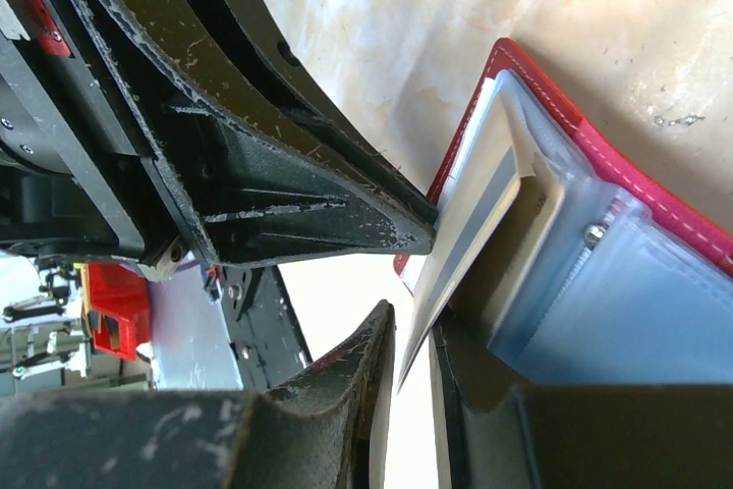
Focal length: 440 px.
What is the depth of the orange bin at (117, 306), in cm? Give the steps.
Actual size ≈ 10.3 cm
Edge pixels: (87, 313), (150, 309)
Size in pixels = √((150 - 87)² + (313 - 309)²) = 63 px
Distance from the camera = focal length · actual size / size in pixels = 440 · 10.3 / 63 = 71.9 cm
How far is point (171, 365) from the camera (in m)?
0.61
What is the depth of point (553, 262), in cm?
11.4
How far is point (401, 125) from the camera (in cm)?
19.3
